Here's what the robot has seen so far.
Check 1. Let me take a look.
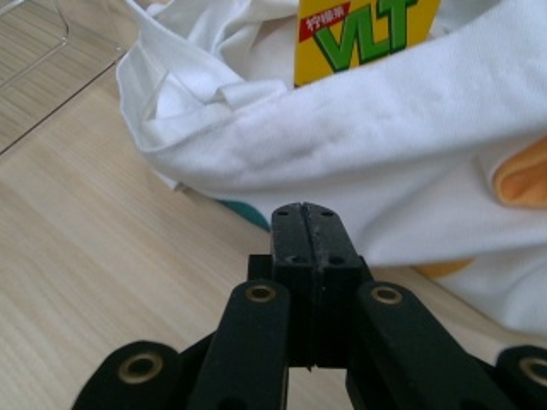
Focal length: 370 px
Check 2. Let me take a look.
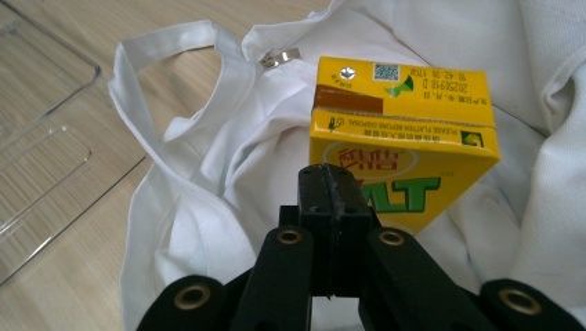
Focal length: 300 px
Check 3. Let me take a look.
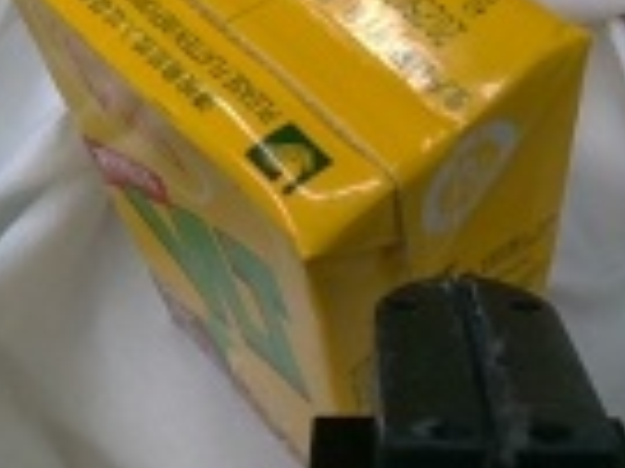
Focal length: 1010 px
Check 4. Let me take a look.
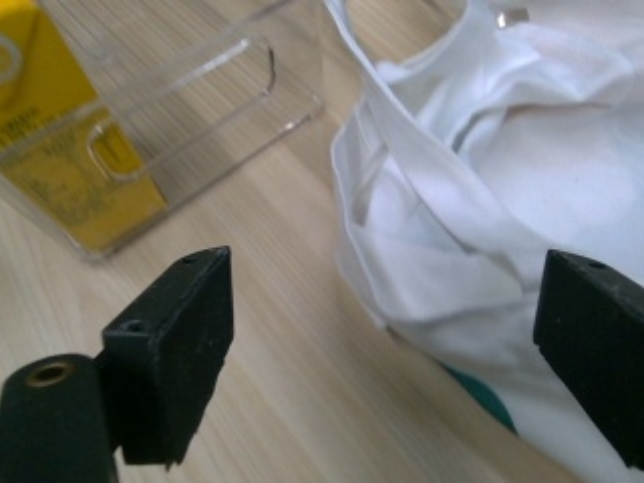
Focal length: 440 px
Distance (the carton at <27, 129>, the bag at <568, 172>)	238 mm
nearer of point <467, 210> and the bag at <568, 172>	point <467, 210>
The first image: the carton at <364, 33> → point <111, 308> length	185 mm
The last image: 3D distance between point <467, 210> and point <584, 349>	94 mm
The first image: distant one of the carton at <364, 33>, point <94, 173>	point <94, 173>
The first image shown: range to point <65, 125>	237 mm
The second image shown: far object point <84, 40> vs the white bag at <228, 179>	point <84, 40>
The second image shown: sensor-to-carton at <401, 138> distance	101 mm
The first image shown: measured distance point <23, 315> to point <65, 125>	122 mm
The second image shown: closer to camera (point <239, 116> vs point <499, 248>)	point <499, 248>
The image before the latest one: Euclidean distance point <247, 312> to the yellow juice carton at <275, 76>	30 mm
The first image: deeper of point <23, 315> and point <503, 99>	point <23, 315>
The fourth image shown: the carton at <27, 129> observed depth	147 mm
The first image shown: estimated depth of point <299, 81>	212 mm
